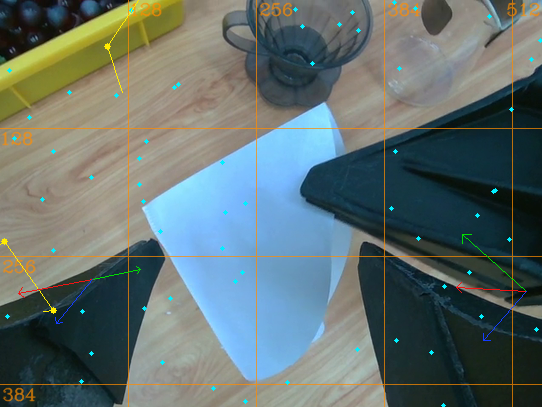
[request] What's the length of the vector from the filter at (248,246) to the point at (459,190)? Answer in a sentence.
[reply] The distance from the filter at (248,246) to the point at (459,190) is 81 mm.
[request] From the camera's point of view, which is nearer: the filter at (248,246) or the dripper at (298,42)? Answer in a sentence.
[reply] For the filter at (248,246) versus the dripper at (298,42), closer to the camera is the filter.
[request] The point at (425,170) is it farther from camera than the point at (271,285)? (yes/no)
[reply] No
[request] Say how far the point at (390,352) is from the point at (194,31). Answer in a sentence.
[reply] The point at (194,31) lies at a distance from the point at (390,352) of about 366 mm.
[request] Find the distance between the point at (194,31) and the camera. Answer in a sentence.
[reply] From where the picture was taken, the point at (194,31) is about 378 mm away.
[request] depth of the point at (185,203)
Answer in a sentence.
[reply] Along the camera's viewing axis, the point at (185,203) is 152 mm out.
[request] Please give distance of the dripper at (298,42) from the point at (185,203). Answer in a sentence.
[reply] The real-world distance between the dripper at (298,42) and the point at (185,203) is approximately 265 mm.
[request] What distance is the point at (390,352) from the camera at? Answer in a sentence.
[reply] Along the camera's viewing axis, the point at (390,352) is 113 mm out.
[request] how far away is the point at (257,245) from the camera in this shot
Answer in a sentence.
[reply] Measured from the camera, the point at (257,245) is 152 mm away.
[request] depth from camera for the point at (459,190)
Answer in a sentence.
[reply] The camera sees the point at (459,190) at a depth of 120 mm.
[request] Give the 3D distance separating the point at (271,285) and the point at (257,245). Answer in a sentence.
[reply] The distance from the point at (271,285) to the point at (257,245) is 19 mm.
